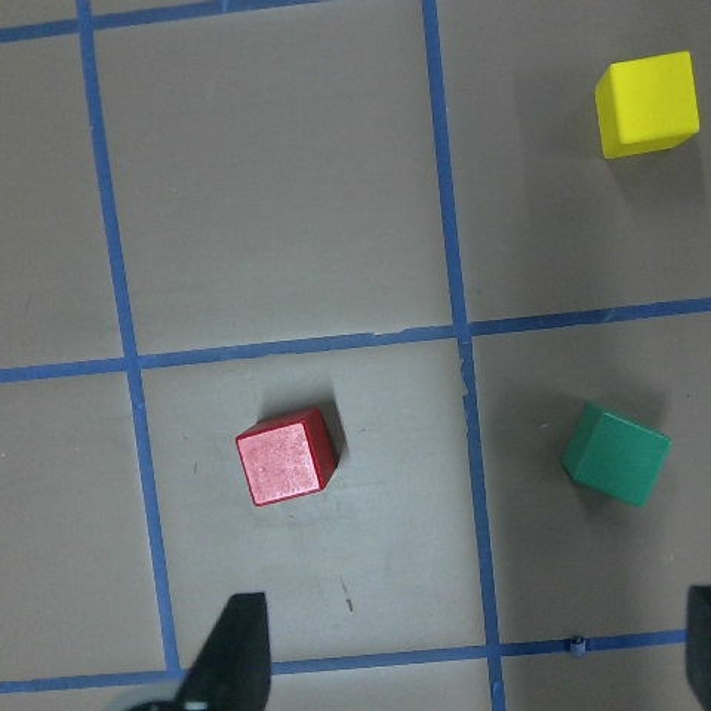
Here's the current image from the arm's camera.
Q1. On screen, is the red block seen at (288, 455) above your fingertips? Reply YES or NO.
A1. YES

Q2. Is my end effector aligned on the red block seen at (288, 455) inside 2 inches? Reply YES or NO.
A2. NO

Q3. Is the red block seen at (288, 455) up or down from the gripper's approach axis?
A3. down

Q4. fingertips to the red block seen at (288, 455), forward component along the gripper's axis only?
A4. approximately 11.3 inches

